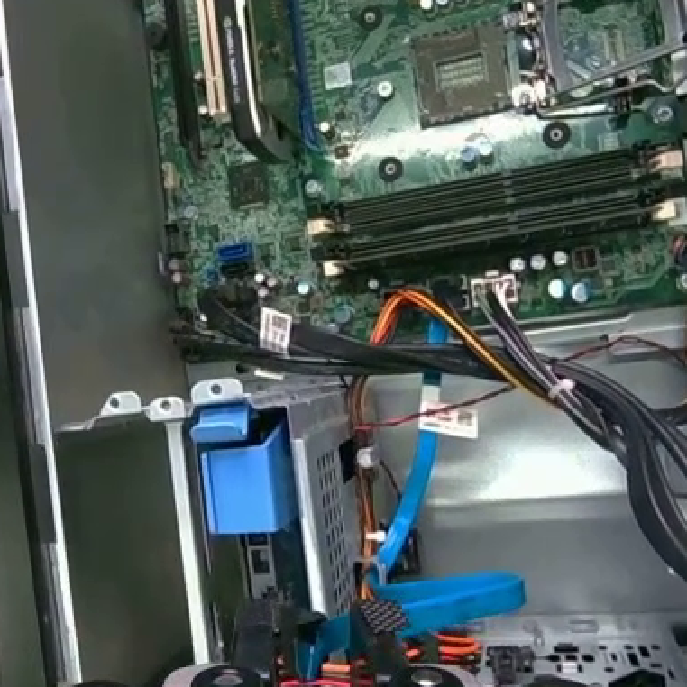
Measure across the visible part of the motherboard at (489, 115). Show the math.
Physical span ≈ 24.9 cm
Endpoints: (160, 131), (686, 107)
Span in the image = √((686 - 160)² + (131 - 107)²) = 527 px
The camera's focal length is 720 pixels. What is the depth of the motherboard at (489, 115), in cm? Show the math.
Depth = focal length · physical span / span in the image = 720 · 24.9 / 527 = 34.0 cm
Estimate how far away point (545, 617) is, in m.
0.343
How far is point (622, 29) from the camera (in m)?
0.307
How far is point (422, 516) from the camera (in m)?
0.358
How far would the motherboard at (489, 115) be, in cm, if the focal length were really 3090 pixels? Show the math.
Depth = focal length · physical span / span in the image = 3090 · 24.9 / 527 = 146.0 cm
